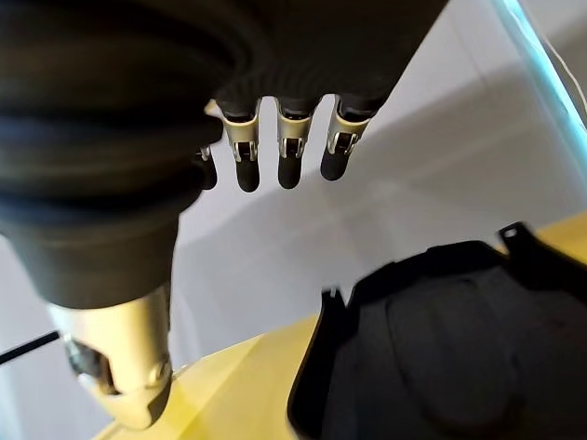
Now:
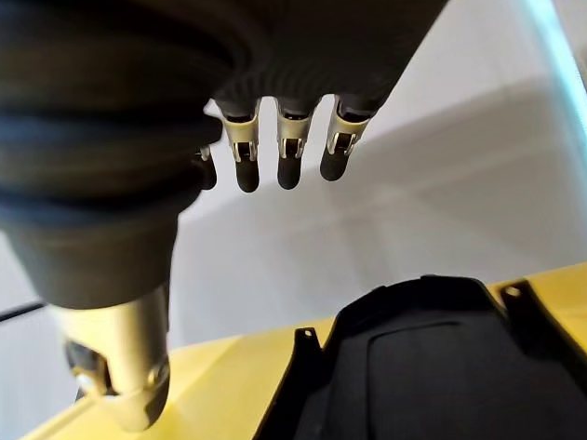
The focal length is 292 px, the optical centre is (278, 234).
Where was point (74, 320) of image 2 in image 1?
on the gripper
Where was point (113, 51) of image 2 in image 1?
on the gripper
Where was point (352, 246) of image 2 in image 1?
[357, 242]
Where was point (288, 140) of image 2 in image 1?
on the gripper
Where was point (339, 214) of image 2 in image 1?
[341, 212]
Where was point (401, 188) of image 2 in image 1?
[397, 181]
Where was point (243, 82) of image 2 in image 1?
on the gripper
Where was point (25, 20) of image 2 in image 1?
on the gripper
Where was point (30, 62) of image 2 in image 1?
on the gripper
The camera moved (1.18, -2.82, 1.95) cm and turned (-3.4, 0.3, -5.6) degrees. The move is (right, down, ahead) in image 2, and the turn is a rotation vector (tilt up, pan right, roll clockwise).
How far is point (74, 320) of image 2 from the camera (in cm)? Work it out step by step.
Same point in image 1: it moves with the camera, so can't triangulate
Depth: about 7.2 cm
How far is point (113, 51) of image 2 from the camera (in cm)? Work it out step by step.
Same point in image 1: it moves with the camera, so can't triangulate
Depth: about 4.6 cm
